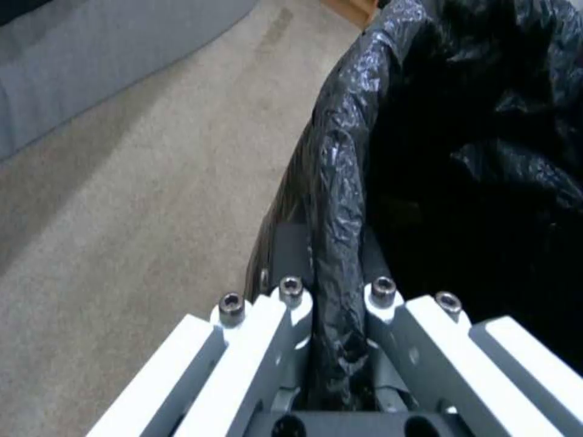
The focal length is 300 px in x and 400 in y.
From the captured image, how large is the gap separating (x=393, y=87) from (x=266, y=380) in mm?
111

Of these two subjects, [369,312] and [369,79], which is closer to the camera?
[369,312]

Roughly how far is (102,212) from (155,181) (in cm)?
9.2

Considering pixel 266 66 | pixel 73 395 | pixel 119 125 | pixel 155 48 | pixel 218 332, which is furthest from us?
pixel 266 66

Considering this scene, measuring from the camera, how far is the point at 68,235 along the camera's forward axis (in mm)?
420

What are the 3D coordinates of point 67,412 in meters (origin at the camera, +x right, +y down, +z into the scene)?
(-0.255, 0.166, 0.331)

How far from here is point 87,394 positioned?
13.58 inches

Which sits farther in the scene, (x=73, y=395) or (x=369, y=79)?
(x=73, y=395)

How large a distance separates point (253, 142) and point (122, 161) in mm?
259

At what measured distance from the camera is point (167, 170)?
0.54 m

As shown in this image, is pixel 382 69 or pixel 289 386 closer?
pixel 289 386

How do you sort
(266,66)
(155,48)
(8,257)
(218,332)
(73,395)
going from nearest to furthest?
(218,332) → (73,395) → (8,257) → (155,48) → (266,66)

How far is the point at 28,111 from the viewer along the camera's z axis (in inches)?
16.87

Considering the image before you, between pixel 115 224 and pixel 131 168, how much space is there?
9.2 centimetres

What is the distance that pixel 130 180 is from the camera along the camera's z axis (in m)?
0.50

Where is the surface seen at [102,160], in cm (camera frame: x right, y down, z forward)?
(-32.0, -7.2, 49.7)

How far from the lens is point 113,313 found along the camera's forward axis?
1.295 ft

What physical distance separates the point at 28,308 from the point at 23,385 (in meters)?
0.07

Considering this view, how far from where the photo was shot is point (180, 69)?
2.231 ft

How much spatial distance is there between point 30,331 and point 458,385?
0.46 meters

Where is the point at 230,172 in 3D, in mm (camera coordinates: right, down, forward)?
(-123, -66, 588)

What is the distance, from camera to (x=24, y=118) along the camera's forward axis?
42.8 centimetres

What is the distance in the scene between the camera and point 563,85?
161 mm
